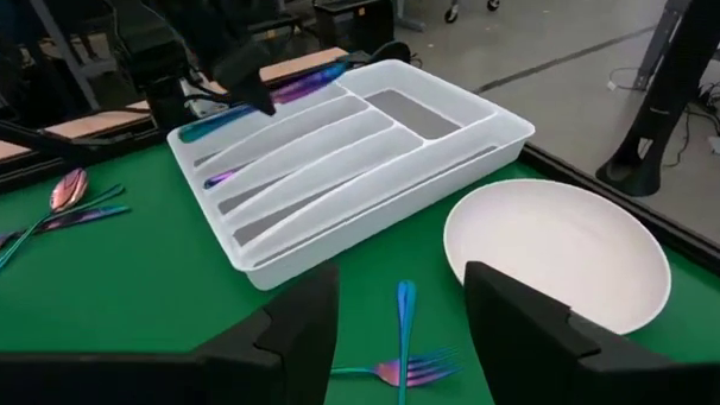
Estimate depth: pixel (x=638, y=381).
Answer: approximately 0.05 m
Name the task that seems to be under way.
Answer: Sorting cutlery into a tray
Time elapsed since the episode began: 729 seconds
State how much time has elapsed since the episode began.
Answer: 729 seconds
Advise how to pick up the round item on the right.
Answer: Grip it by the rim and keep it level as you lift.
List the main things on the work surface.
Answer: Cutlery tray, plate, fork, spoon, other utensils
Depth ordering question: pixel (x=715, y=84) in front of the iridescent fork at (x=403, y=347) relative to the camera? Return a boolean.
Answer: false
